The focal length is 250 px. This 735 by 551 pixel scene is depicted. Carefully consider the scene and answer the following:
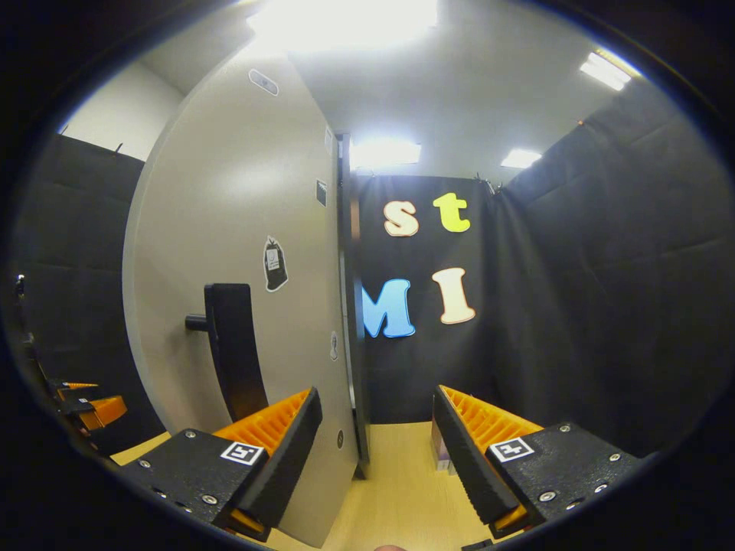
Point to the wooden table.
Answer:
[400,497]

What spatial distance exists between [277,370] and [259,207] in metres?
0.169

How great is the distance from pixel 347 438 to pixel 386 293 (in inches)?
29.66

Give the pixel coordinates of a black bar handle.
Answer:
(233, 348)

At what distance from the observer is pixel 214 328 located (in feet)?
0.320

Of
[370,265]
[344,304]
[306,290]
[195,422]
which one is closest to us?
[195,422]

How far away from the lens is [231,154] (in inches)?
6.05

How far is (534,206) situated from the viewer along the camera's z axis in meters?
0.870

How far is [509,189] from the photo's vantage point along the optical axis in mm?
1062

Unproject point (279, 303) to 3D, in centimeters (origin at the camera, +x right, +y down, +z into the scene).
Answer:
(-8.4, 3.0, 22.2)

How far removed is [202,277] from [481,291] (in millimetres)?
1088

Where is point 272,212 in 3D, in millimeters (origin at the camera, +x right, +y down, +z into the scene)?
(-93, -71, 222)

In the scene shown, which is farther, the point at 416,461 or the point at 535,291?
the point at 535,291

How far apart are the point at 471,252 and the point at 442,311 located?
38.4 centimetres

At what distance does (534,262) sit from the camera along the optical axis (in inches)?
33.49

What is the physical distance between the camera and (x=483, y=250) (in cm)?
112.7

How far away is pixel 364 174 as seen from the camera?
147.3cm

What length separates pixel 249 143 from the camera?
0.174 metres
